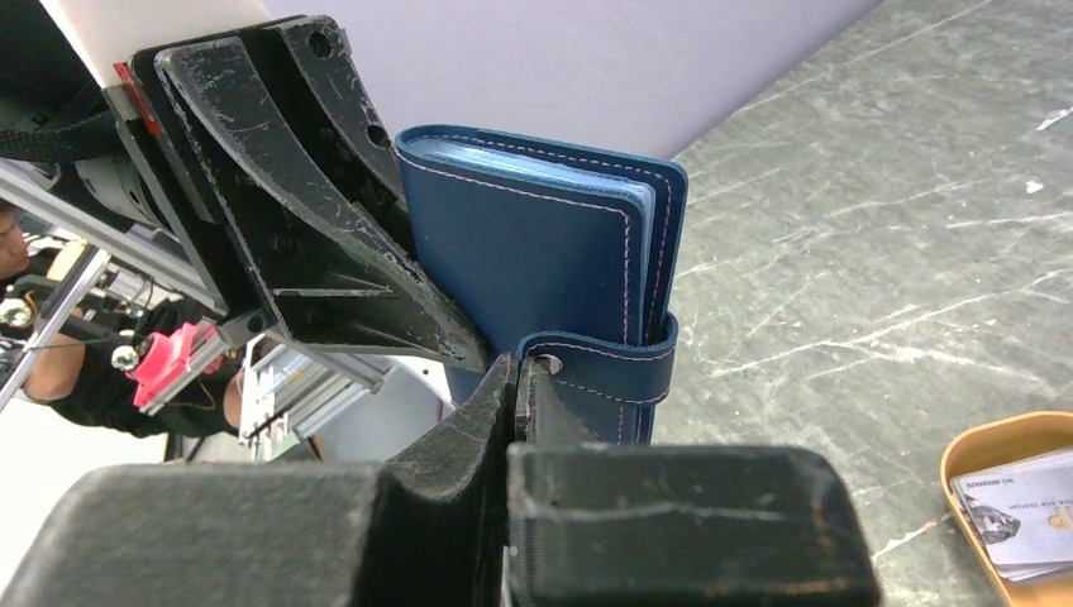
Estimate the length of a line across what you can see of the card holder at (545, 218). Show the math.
Real size ≈ 7.2 cm
Edges: (421, 264), (667, 305)
Size in pixels = √((667 − 421)² + (305 − 264)²) = 249 px
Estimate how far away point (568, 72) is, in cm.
64.0
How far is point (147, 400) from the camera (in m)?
1.210
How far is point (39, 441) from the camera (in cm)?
205.7
